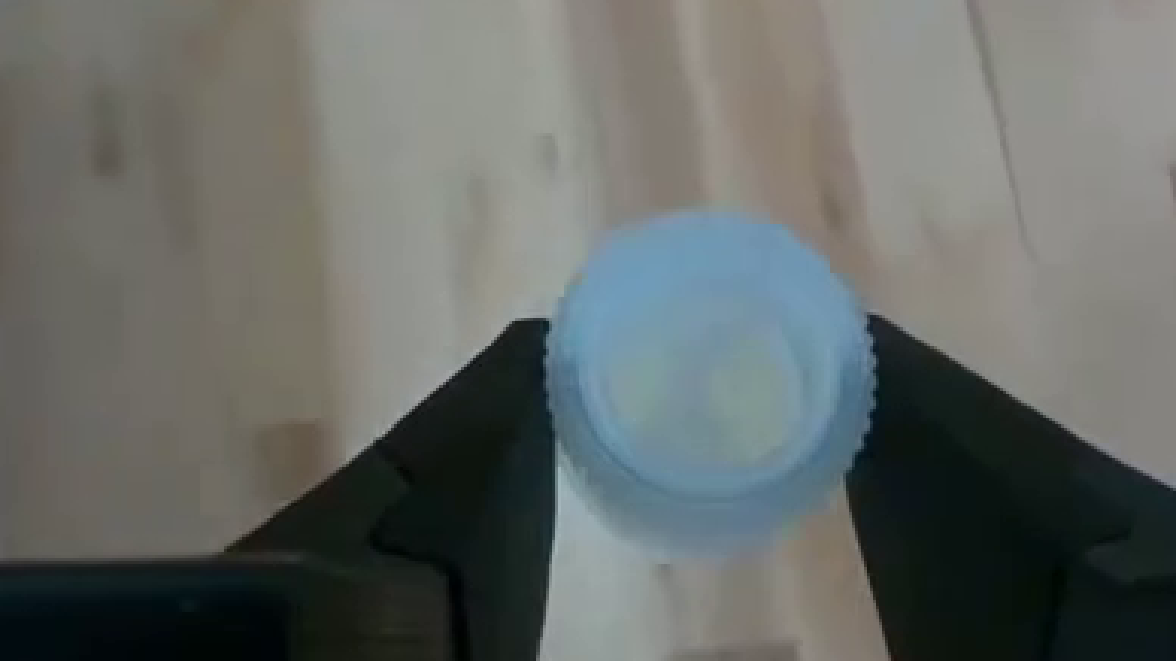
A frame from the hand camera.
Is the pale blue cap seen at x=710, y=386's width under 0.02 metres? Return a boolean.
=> False
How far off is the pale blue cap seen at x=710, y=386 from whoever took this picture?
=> 8.6 centimetres
